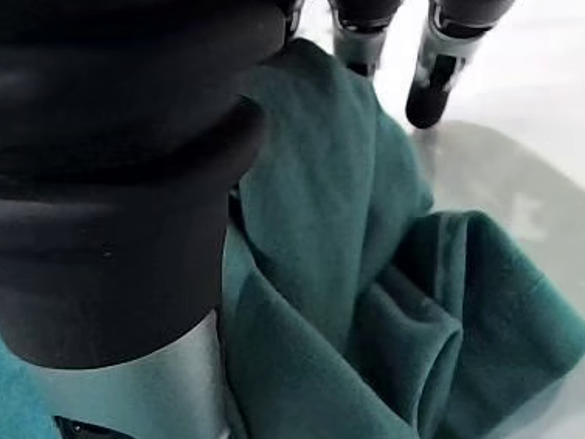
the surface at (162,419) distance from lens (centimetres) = 7
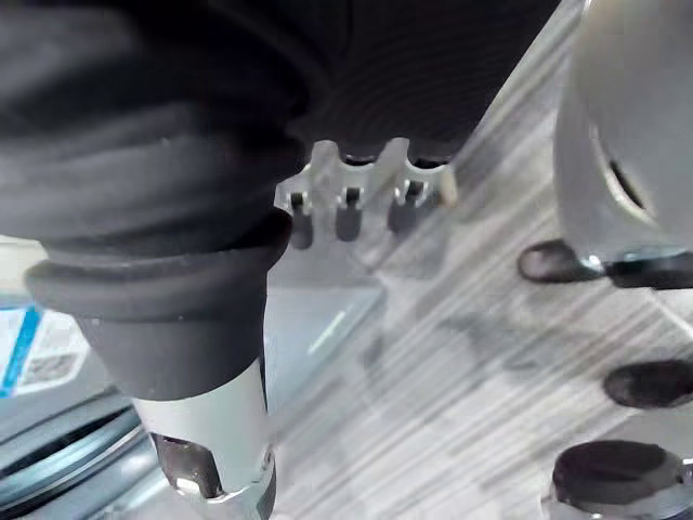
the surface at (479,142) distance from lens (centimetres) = 57
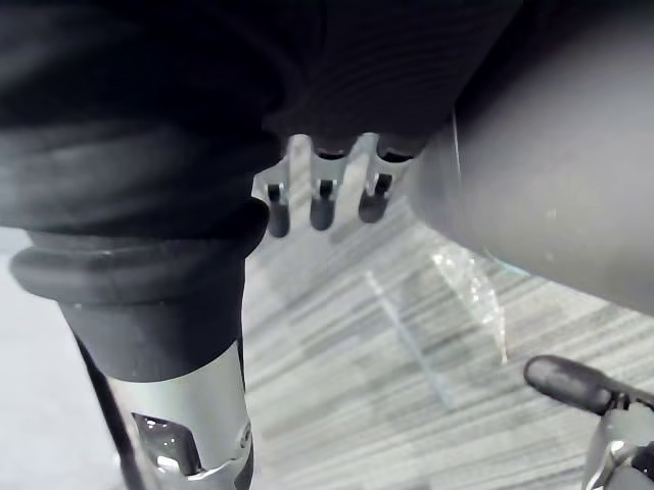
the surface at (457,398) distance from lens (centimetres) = 62
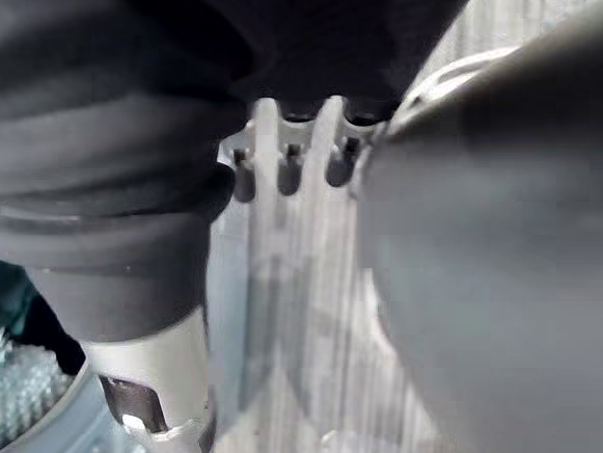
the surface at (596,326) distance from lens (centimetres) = 10
